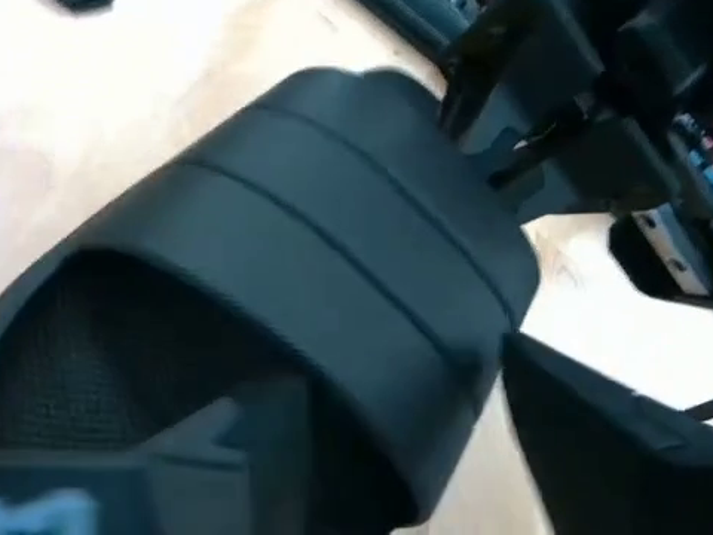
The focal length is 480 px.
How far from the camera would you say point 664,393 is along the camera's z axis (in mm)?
284

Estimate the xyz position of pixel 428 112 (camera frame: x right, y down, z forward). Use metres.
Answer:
(0.020, -0.044, 0.135)

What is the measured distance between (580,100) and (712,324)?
371 mm

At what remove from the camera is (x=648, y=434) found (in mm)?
60

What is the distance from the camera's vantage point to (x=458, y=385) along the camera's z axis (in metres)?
0.109

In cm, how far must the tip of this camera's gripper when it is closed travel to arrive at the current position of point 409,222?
3.0

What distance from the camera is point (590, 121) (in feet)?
0.439

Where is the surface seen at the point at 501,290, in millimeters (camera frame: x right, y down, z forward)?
(38, 6, 124)

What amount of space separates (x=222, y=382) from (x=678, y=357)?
1.094 feet

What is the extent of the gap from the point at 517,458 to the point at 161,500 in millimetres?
175

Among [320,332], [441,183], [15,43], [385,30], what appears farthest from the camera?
[385,30]

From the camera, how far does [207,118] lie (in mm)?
198

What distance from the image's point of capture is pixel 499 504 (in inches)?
6.59

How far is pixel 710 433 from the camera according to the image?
6.1 cm

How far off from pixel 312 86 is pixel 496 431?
144mm

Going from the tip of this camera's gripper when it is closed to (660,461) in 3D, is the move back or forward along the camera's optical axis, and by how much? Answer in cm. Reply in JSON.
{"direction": "back", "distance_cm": 5.3}

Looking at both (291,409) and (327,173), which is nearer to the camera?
(291,409)

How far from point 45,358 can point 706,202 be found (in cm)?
19.2

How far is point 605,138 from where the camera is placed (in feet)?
0.439

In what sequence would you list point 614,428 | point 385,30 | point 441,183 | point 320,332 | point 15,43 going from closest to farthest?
point 614,428 < point 320,332 < point 441,183 < point 15,43 < point 385,30

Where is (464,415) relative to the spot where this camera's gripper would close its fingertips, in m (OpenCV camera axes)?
(0.012, 0.016, 0.002)

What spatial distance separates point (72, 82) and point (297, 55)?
0.428 feet

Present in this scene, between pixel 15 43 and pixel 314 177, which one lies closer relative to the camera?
pixel 314 177

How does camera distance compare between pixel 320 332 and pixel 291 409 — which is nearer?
pixel 291 409

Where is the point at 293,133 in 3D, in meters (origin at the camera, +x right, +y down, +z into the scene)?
(-0.015, -0.032, 0.115)

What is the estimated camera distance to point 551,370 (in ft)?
0.268

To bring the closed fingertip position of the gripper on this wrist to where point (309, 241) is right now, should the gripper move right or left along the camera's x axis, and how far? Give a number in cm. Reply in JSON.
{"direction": "left", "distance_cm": 2.2}
